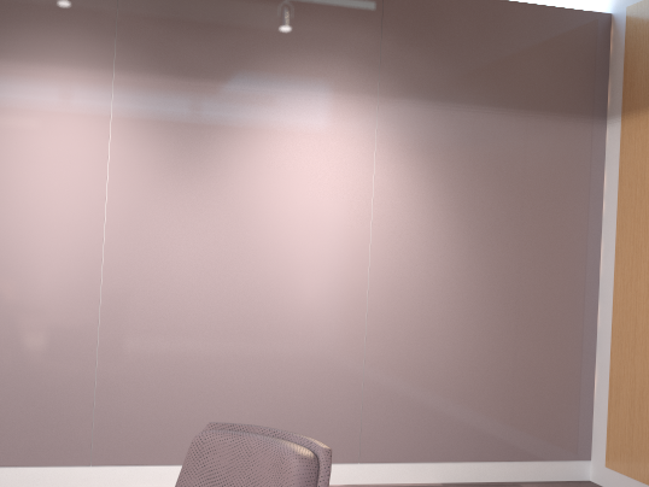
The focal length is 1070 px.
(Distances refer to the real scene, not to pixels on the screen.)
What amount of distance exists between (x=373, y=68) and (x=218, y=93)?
952 mm

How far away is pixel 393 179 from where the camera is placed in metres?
6.51

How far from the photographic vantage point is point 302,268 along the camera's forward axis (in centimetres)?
638

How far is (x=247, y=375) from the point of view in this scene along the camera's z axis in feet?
20.7

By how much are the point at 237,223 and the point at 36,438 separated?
162 cm

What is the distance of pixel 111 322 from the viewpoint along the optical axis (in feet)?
20.1

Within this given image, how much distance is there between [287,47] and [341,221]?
1.08 meters

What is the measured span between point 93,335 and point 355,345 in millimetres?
1519

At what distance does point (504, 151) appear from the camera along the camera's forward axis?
6.68m

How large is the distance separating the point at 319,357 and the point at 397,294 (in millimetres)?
611

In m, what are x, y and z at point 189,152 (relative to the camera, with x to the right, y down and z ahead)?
(-0.77, -0.53, 6.23)

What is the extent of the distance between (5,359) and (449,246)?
2653 mm

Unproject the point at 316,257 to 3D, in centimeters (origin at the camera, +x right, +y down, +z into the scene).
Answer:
(-4, 8, 640)

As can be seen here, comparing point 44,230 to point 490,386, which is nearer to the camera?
point 44,230

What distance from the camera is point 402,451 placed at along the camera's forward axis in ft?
21.4

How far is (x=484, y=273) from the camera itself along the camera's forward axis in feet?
21.8

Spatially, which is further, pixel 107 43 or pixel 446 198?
pixel 446 198

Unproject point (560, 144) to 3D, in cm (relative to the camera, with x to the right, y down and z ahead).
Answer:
(151, -64, 676)

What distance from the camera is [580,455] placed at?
22.3 ft

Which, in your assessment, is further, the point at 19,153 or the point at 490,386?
the point at 490,386

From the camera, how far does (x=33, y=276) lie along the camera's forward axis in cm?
604
